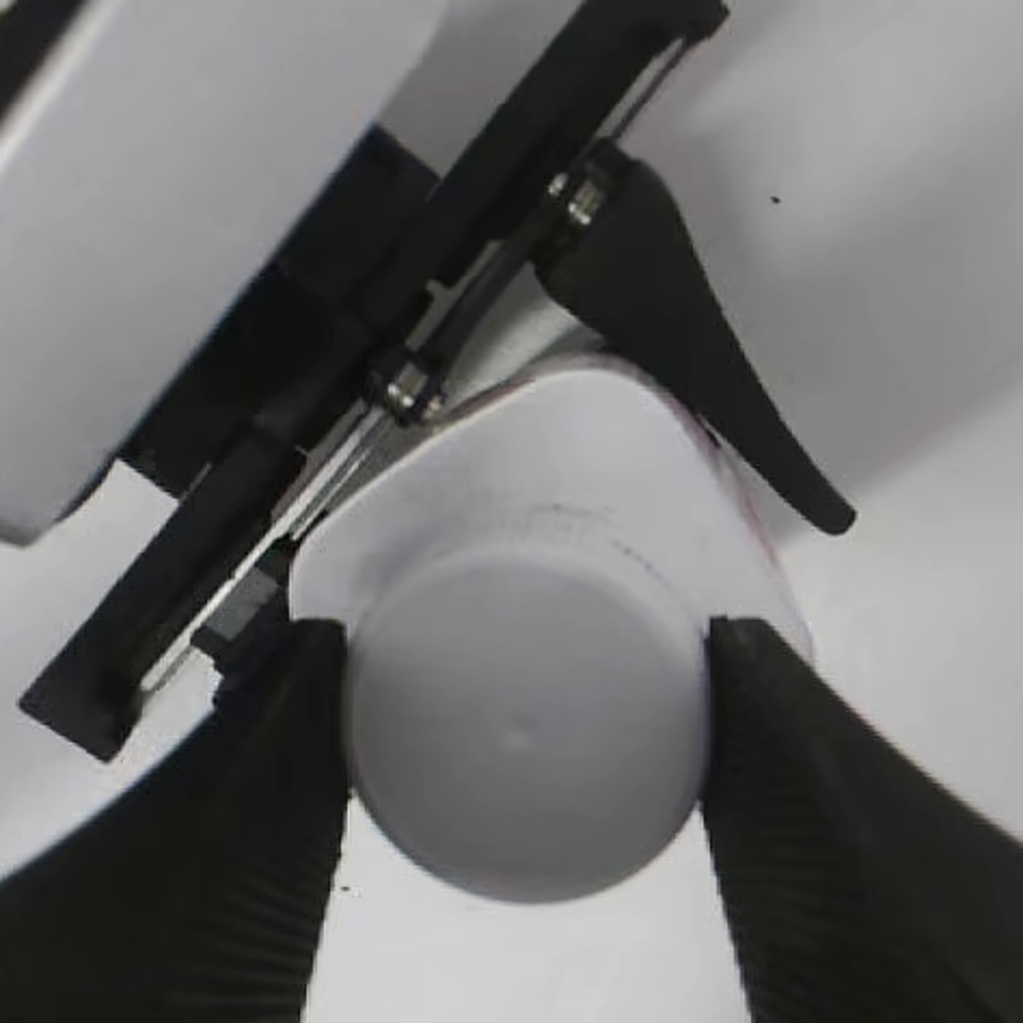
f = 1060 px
Query: What gripper opening do I need for the cap? Tell me briefly.
Result: To grasp the cap, the gripper must open about 3.5 cm.
